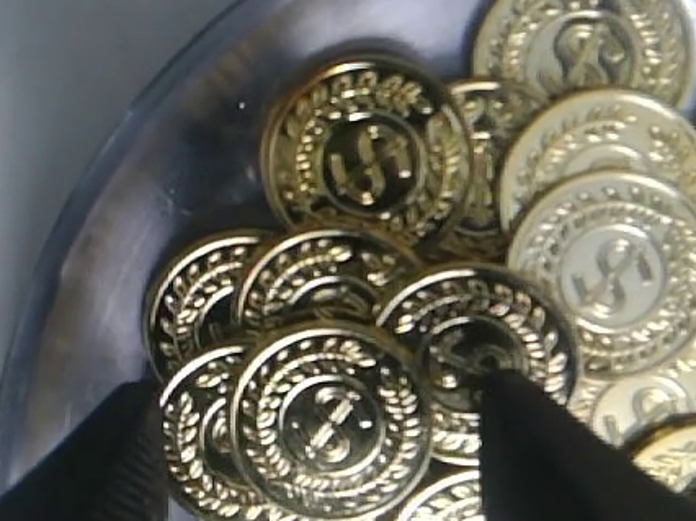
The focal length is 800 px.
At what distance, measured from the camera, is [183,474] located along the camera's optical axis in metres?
0.14

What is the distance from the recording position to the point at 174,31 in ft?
0.43

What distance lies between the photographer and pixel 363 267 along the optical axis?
13.0 cm

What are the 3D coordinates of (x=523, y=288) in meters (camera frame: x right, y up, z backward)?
(0.028, -0.004, -0.130)

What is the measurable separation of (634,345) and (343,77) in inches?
2.52

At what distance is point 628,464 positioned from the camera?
0.302ft

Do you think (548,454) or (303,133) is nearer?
(548,454)

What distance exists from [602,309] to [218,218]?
0.06 meters

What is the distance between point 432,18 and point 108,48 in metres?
0.05

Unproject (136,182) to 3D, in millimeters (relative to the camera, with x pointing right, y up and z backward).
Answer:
(-33, 12, -125)

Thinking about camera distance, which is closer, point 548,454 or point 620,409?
point 548,454

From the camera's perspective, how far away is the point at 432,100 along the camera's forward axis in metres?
0.13

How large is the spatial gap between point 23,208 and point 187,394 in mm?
43

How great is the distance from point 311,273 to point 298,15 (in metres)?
0.04

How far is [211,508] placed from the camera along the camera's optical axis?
0.455 ft

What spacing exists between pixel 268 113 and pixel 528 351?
0.186 feet

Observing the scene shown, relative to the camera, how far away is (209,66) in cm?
12.1

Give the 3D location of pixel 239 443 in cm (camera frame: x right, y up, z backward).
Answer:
(-1.8, -3.0, -13.4)

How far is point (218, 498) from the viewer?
0.14 m

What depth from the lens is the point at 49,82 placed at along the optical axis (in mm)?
134
